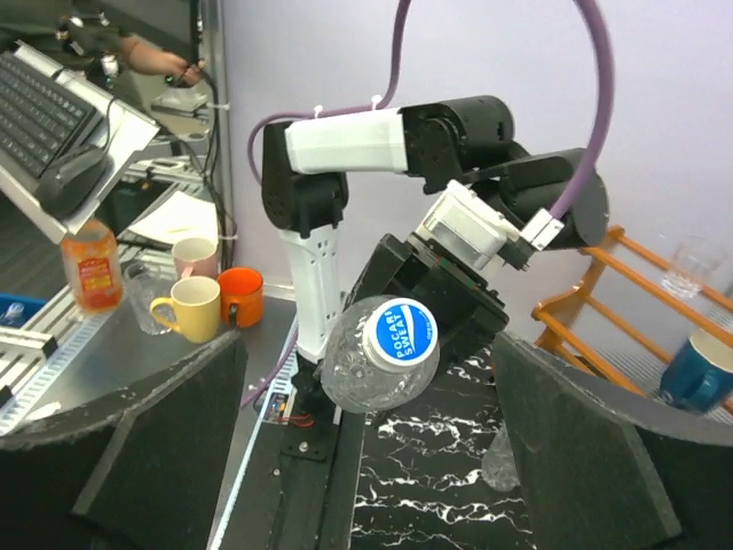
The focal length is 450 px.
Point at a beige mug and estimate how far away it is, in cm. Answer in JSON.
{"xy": [195, 300], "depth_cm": 80.3}
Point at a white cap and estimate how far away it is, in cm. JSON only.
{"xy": [401, 331], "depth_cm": 18.7}
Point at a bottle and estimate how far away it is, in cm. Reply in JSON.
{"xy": [93, 269], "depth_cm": 78.7}
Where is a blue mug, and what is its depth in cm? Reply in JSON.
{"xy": [695, 384], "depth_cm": 58.6}
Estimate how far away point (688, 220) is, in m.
0.81
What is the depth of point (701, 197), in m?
0.78
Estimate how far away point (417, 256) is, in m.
0.30
